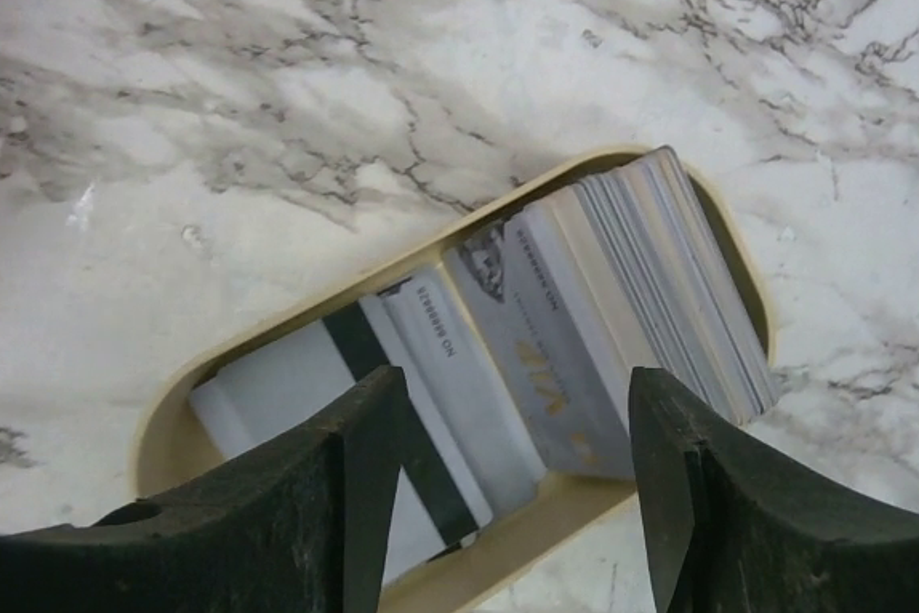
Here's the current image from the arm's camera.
Fingertips to the beige tray at (429, 597), what's the distance?

102 mm.

